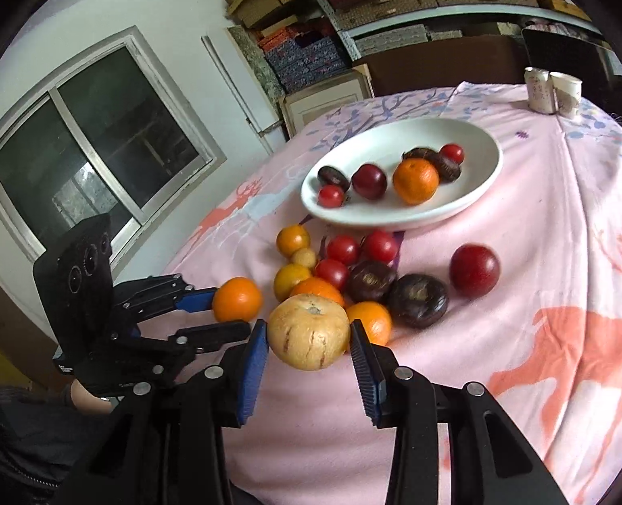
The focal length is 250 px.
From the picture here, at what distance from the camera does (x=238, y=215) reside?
434mm

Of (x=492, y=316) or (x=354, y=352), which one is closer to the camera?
(x=354, y=352)

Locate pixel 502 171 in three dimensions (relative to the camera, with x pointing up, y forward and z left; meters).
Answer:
(0.098, 0.216, -0.225)

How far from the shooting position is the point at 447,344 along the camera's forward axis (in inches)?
5.37

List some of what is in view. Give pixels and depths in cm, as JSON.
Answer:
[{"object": "tomatoes", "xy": [343, 250], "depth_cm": 22.0}, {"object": "pale yellow fruit", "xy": [308, 331], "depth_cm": 10.5}]

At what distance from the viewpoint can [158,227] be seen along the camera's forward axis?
1.087 metres

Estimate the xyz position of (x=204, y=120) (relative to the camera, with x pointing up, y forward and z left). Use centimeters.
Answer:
(77.4, 119.9, 61.4)

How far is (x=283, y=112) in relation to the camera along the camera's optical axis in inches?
57.90

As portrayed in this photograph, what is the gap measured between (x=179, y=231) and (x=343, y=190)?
3.738 feet

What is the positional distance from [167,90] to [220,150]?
543 mm

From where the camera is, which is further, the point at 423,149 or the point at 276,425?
the point at 423,149

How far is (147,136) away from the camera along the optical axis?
1.056m

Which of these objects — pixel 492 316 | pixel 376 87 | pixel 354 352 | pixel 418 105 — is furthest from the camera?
pixel 376 87

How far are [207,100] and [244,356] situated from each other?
155.1cm

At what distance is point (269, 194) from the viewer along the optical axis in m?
0.437

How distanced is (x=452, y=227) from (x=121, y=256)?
137.6cm

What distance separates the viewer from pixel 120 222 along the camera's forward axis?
103.1 centimetres

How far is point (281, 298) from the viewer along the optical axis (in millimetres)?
207
